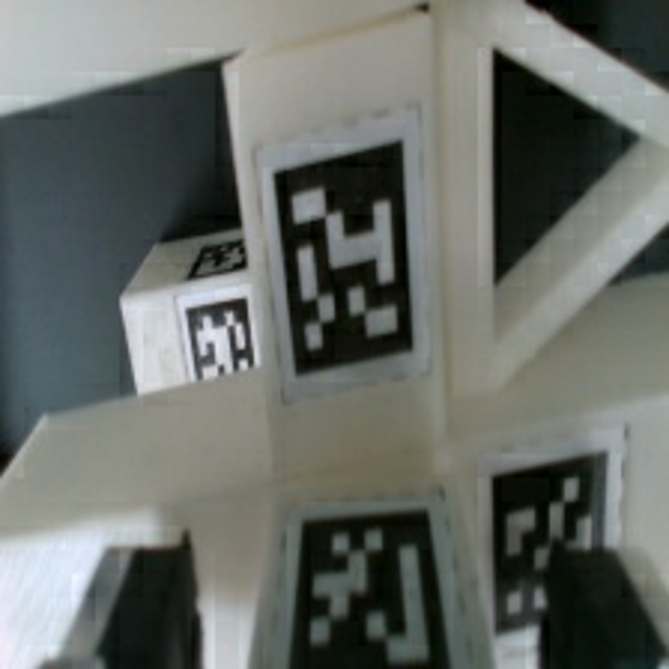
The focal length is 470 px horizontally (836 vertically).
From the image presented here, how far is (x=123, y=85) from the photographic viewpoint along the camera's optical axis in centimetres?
16.6

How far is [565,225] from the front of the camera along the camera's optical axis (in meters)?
0.091

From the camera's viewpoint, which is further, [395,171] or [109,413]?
[109,413]

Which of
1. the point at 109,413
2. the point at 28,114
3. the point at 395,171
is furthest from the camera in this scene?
the point at 28,114

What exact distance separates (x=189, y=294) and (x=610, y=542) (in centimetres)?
12.1

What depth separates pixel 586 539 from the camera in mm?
85

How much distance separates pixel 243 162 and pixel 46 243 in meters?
0.145

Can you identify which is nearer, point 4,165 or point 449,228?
point 449,228

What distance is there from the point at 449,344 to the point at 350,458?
21mm

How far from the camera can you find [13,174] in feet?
0.573

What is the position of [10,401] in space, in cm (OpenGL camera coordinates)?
(-13.5, -1.7, -19.5)

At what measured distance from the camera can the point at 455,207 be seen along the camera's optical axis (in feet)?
0.264

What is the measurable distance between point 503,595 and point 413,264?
40 mm

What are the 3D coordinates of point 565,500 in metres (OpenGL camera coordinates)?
(0.040, -0.017, -0.083)

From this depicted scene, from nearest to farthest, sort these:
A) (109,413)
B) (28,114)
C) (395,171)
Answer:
(395,171) → (109,413) → (28,114)

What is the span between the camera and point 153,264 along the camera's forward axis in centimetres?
16.6

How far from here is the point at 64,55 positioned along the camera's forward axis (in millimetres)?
70

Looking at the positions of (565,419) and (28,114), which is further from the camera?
(28,114)

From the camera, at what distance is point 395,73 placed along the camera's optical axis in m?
0.068

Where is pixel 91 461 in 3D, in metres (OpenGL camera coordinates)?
(-0.049, -0.015, -0.094)

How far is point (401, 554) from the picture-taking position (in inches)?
2.52

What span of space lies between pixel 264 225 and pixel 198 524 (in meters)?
0.033

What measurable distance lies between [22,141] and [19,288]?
33 millimetres
